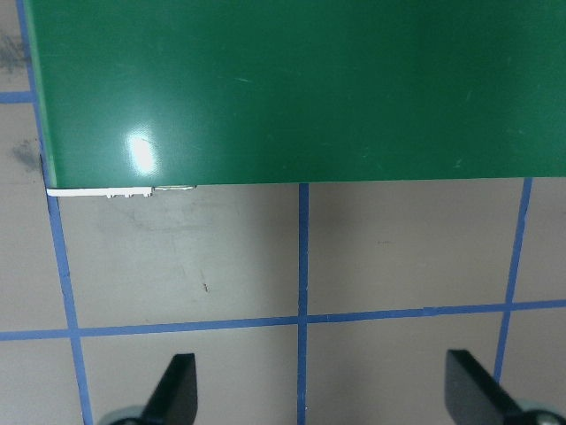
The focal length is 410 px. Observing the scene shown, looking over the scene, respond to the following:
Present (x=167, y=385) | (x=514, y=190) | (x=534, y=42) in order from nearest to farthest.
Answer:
1. (x=167, y=385)
2. (x=534, y=42)
3. (x=514, y=190)

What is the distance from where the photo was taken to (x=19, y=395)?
0.439 m

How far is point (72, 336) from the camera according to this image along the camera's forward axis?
0.428 meters

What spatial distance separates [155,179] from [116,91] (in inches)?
2.80

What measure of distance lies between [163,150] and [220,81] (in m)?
0.070

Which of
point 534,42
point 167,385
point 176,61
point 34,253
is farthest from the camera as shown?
point 34,253

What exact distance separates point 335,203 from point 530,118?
7.38 inches

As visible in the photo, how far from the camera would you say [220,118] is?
321 mm

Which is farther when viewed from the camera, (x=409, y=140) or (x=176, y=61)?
(x=409, y=140)

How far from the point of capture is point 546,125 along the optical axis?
1.151ft

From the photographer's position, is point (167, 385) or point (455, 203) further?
point (455, 203)

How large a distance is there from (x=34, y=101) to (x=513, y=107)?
0.418 metres

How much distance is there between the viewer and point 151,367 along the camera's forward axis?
448 millimetres

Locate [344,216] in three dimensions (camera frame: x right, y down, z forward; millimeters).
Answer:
(60, 5, 426)

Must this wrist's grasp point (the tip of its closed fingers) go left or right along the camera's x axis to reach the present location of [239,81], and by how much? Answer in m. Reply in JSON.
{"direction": "left", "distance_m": 0.049}

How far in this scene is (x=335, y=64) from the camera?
321mm

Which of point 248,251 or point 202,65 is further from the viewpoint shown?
point 248,251

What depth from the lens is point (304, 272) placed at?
1.435 ft

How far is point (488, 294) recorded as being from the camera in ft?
1.537

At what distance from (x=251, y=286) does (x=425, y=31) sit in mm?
289

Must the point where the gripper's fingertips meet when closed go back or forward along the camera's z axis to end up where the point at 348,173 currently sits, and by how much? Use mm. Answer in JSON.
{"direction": "forward", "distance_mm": 181}

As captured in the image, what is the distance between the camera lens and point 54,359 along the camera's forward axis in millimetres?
432

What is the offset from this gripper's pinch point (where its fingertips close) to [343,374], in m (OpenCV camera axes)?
(0.054, 0.131, 0.315)

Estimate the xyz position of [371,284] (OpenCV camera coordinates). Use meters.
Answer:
(0.093, 0.080, 0.449)

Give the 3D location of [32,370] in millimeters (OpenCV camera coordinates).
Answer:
(-271, 169, 433)

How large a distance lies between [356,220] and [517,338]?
0.840 feet

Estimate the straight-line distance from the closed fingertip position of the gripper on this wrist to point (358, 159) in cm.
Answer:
21.1
